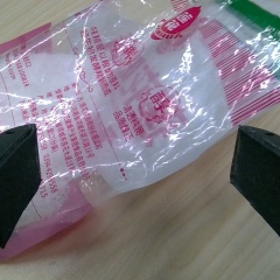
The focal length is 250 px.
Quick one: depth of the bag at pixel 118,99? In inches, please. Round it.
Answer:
5in
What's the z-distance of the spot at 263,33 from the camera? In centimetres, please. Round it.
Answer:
12cm
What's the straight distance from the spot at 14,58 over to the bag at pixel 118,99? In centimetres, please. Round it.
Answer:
7cm
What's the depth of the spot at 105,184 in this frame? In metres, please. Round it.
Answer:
0.11m
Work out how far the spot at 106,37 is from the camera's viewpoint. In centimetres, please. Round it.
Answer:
14cm
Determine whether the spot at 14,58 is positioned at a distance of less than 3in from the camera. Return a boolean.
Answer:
False
